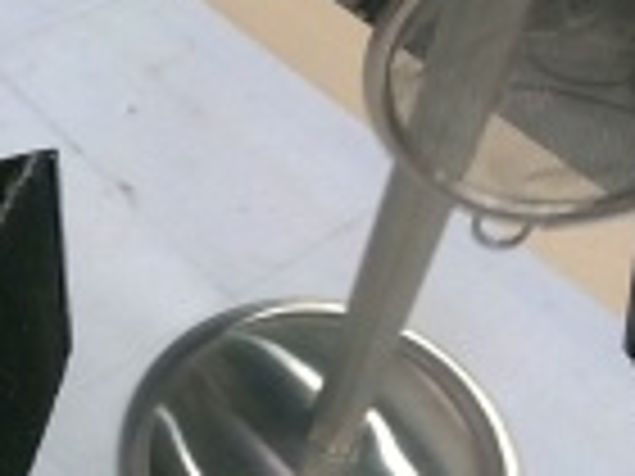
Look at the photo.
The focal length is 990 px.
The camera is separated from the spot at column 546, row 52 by 0.177 meters.
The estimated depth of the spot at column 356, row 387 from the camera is 0.329 meters.
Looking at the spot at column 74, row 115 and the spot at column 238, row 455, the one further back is the spot at column 74, row 115.
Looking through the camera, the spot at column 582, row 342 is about 0.429 meters away.
